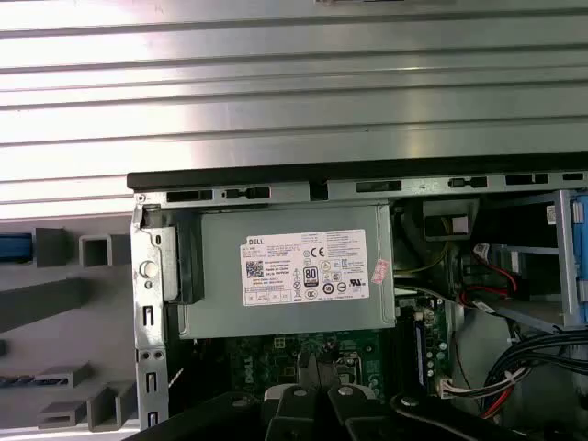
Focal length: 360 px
Q1. Could you figure out which of the spot at (358, 284) and the spot at (549, 388) is farther away?
A1. spot at (549, 388)

Q2. Estimate depth: the spot at (141, 267). Answer in cm.
A2. 20.8

Q3. From where this photo was taken, how far away is the spot at (144, 41)? Answer in cm.
A3. 38.2

Q4. Depth-wise, which is further back, the spot at (119, 156) or the spot at (303, 278)?
A4. spot at (119, 156)

Q5. Is it more than 91 centimeters from the camera to the spot at (106, 340)?
A5. Nope

